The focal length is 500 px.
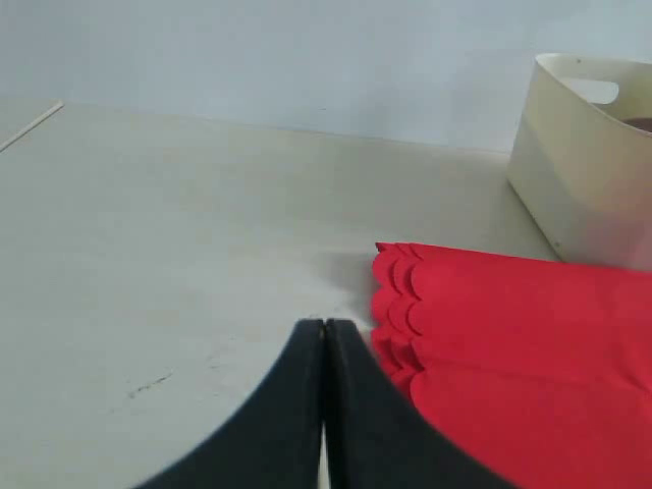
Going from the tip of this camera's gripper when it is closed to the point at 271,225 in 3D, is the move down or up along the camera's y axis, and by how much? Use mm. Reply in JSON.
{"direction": "up", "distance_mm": 28}

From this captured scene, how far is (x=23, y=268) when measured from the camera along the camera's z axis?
0.399 metres

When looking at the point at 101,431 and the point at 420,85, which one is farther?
the point at 420,85

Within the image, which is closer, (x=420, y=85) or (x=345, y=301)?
(x=345, y=301)

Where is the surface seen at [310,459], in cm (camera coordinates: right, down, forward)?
(-0.2, 3.0, 6.3)

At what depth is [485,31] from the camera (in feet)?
1.948

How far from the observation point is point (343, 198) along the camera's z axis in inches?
21.11

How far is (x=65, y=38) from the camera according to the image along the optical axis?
628 mm

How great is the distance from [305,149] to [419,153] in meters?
0.149

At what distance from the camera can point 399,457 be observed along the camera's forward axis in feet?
0.212

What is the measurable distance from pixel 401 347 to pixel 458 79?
0.401m

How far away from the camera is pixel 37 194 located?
48.7 cm

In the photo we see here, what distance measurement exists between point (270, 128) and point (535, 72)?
0.328 m

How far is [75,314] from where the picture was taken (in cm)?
36.4

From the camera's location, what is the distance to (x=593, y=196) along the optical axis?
427mm

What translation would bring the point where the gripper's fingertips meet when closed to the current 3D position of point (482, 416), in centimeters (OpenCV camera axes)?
(9.5, 8.7, 19.1)

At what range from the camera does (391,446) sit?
68mm

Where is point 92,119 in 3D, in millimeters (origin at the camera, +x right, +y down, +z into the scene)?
(-294, -130, 641)

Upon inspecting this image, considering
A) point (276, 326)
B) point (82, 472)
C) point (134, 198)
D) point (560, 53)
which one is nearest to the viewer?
point (82, 472)

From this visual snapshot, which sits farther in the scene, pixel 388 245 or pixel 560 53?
pixel 560 53

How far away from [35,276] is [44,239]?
0.160 feet

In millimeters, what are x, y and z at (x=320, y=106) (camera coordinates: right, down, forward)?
(-5, -152, 658)

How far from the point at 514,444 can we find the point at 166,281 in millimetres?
272

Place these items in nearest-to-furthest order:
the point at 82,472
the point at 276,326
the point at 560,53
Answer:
the point at 82,472, the point at 276,326, the point at 560,53

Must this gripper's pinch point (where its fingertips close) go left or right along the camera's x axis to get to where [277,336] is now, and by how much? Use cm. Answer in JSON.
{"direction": "left", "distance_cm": 3.5}

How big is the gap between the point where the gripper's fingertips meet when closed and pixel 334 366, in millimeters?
26

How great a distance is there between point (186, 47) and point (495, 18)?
1.215 ft
